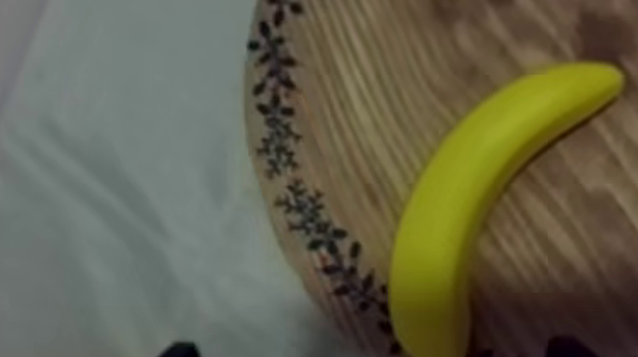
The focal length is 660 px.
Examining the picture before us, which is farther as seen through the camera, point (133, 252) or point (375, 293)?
point (133, 252)

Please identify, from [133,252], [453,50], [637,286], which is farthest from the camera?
[133,252]

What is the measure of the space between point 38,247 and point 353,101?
0.25 meters

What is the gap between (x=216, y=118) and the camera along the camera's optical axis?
0.37 metres

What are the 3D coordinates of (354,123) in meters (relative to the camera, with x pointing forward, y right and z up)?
(0.323, 0.017, 0.027)

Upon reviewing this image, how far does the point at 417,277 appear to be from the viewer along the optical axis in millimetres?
279

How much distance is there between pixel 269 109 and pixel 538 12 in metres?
0.15

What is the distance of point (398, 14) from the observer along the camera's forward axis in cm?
31.8

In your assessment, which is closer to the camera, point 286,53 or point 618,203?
point 618,203

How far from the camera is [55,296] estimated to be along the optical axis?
1.374 feet

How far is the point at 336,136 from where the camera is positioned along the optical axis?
0.33m

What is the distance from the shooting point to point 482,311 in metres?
0.29

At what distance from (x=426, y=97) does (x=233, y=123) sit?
0.364ft

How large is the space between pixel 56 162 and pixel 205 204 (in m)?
0.13

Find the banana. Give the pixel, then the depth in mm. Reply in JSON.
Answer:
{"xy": [467, 215], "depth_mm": 279}

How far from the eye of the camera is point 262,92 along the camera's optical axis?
34.6 centimetres

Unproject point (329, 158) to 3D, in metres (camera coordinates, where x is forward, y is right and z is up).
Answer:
(0.326, 0.005, 0.010)

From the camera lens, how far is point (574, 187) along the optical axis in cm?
27.9
